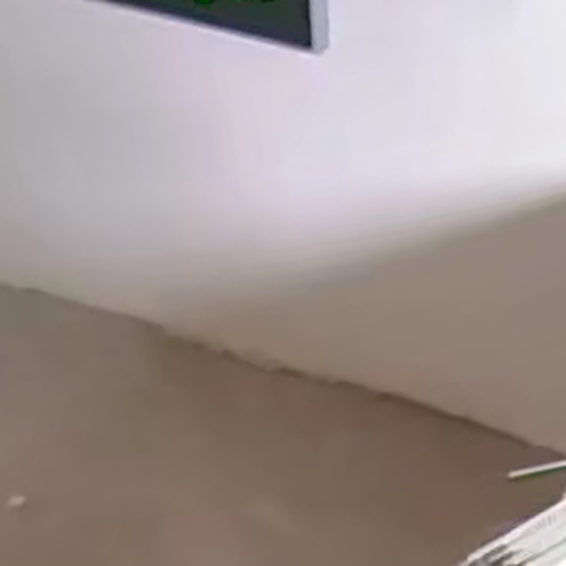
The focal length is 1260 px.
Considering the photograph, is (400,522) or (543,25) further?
(400,522)

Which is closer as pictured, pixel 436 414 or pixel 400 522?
pixel 400 522

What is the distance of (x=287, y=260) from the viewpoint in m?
1.452

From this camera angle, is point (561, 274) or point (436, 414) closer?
point (561, 274)

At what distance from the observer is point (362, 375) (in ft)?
5.258

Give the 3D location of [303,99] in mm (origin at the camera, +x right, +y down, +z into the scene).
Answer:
(23, -188, 1342)

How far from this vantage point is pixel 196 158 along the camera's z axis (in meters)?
1.493

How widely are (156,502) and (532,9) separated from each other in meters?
0.727

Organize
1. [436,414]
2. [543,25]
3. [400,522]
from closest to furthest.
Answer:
[543,25], [400,522], [436,414]

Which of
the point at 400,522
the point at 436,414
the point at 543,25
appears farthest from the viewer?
the point at 436,414

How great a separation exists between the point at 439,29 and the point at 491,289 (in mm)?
278

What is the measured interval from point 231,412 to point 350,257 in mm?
320

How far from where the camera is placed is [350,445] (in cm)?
153.7

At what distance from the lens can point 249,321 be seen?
160.9 centimetres

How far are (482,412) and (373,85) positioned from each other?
0.424 m

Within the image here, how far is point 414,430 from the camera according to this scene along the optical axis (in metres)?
1.536

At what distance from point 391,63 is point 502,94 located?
116 millimetres

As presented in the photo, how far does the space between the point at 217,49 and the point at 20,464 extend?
57.8 centimetres

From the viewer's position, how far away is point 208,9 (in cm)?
136.6

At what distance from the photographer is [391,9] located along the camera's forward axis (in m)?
1.243

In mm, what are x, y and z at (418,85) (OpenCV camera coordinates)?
(134, -193, 1266)

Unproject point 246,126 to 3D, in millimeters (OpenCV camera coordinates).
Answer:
(-38, -168, 1415)

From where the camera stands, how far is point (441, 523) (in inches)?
54.86
